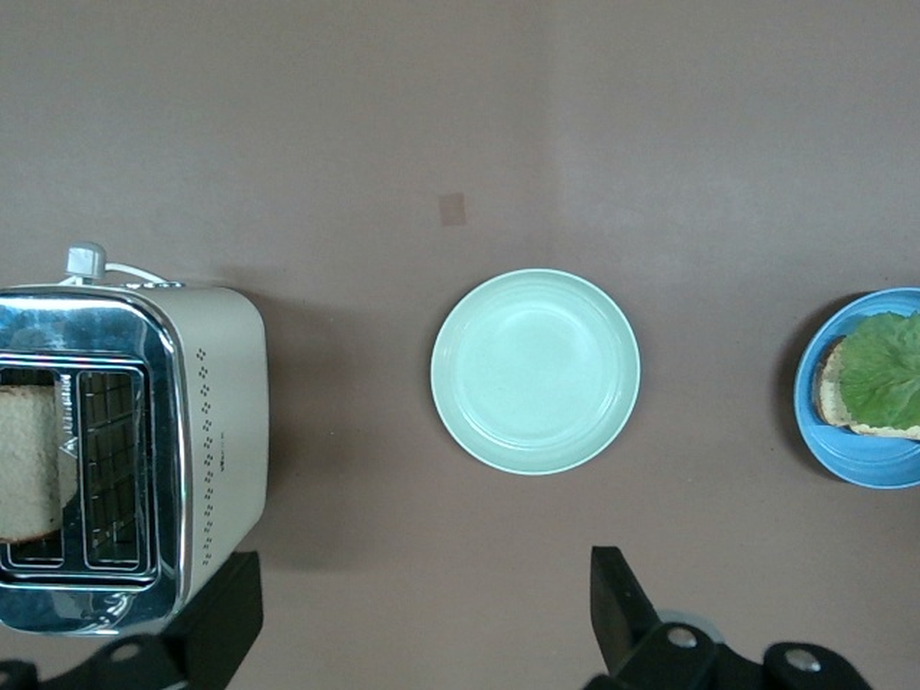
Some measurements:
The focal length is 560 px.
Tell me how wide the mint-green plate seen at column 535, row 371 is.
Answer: ~20.0 cm.
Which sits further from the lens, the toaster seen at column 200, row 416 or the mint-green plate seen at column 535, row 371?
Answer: The mint-green plate.
